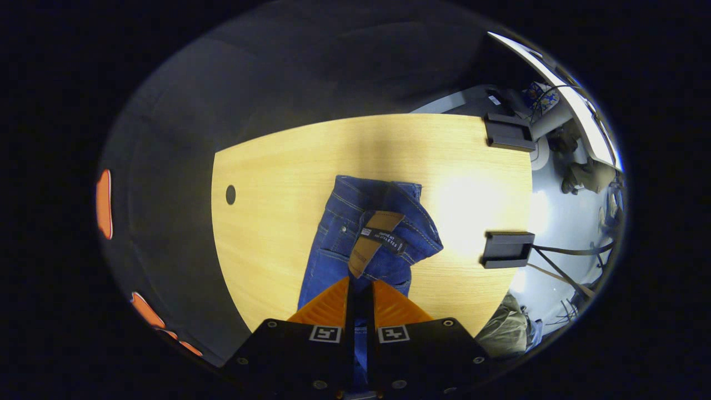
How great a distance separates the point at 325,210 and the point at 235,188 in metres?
0.222

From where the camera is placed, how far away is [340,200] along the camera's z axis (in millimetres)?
211

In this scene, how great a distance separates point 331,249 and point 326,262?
0.024 metres

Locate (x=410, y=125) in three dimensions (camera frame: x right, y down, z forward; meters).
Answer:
(0.062, -0.103, 0.181)

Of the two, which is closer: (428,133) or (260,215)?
(428,133)

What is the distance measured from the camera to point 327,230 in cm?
22.0

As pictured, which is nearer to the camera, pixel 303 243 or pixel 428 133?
pixel 428 133

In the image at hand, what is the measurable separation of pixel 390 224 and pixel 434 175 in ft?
0.296

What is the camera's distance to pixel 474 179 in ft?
0.521

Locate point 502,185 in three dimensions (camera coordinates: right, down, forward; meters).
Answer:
(0.160, -0.023, 0.146)

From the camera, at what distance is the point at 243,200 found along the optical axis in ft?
0.952

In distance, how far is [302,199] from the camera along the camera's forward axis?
0.237 m

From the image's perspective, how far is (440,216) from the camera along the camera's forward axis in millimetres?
174

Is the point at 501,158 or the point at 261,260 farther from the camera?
the point at 261,260

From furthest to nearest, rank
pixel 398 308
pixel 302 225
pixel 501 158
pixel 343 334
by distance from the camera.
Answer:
1. pixel 302 225
2. pixel 501 158
3. pixel 398 308
4. pixel 343 334

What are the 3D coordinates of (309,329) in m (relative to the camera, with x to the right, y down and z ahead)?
(-0.022, 0.066, 0.061)

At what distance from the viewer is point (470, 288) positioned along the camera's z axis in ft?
0.528

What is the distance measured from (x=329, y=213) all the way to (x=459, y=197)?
15.4 cm

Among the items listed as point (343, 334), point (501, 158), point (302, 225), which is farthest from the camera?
point (302, 225)

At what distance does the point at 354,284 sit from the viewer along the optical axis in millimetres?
126

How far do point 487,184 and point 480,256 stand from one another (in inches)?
3.62

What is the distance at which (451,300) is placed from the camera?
169 millimetres

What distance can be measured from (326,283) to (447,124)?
27.5cm
